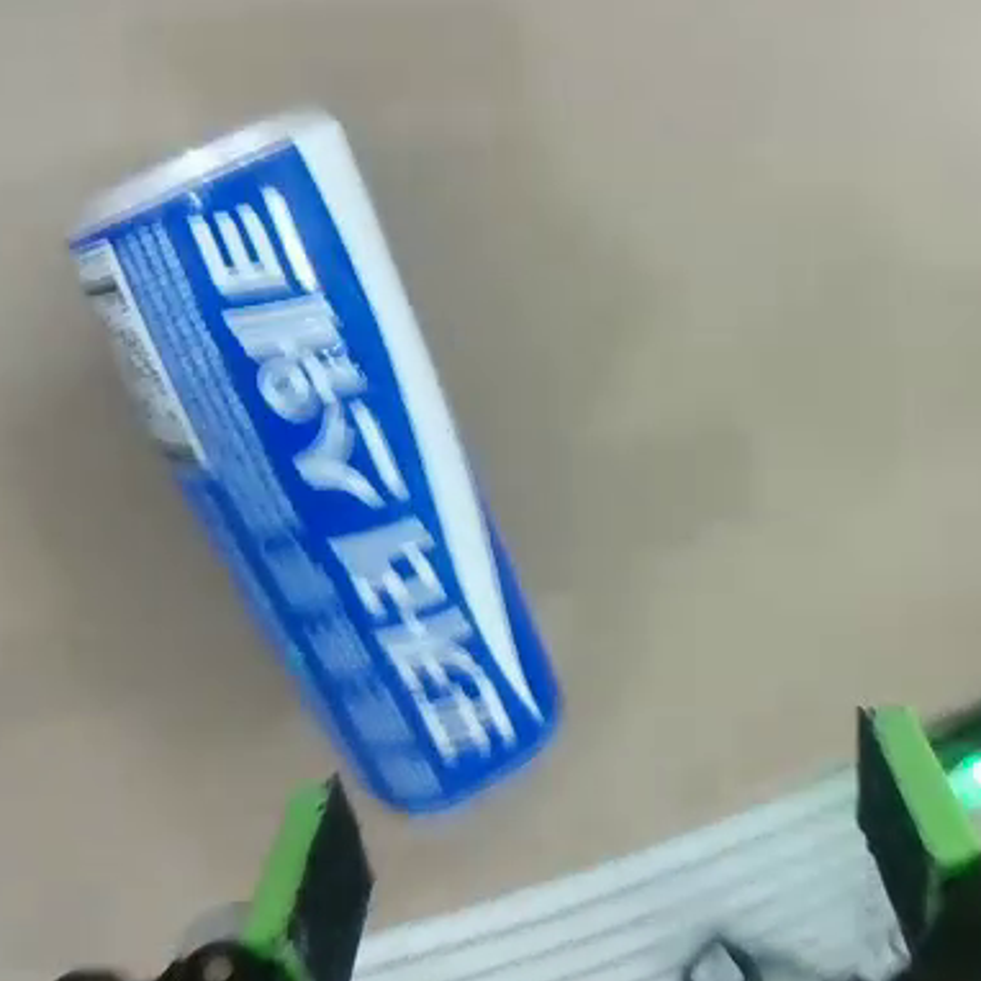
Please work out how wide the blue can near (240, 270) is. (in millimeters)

47

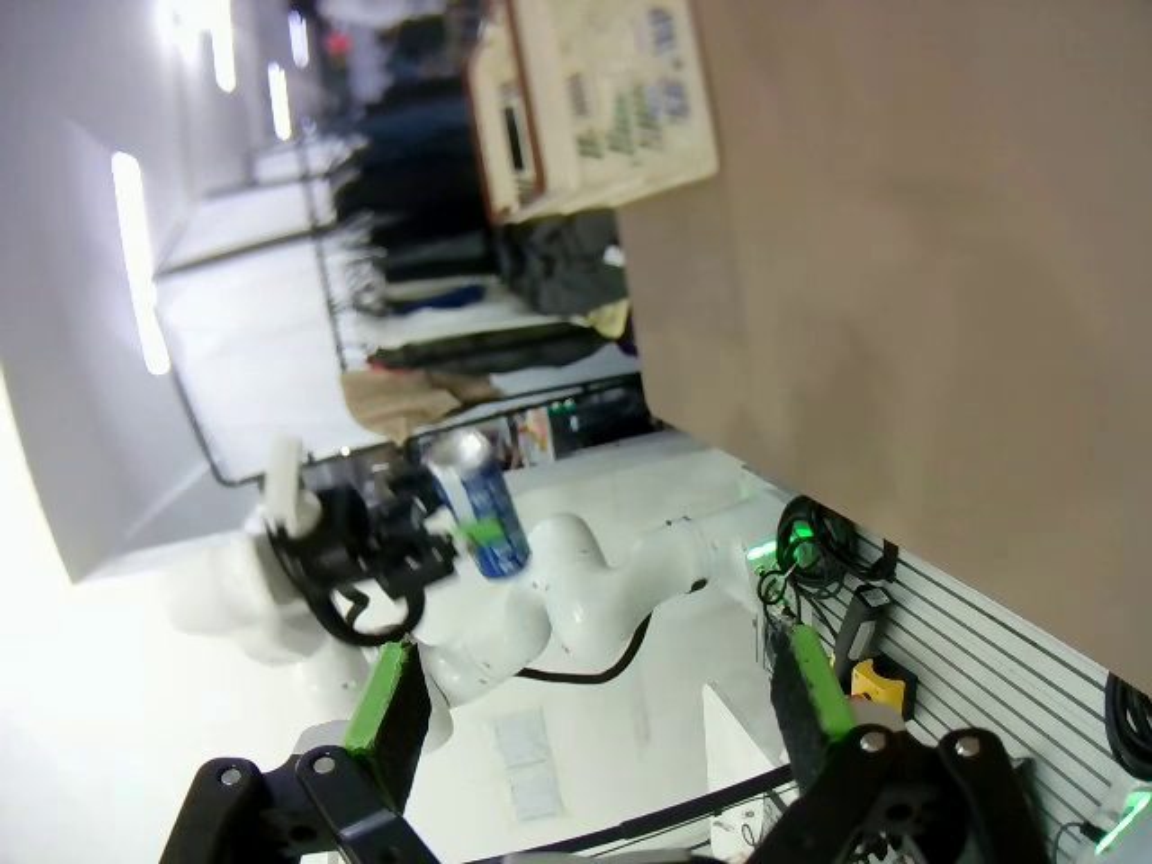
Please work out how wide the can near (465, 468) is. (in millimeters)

45

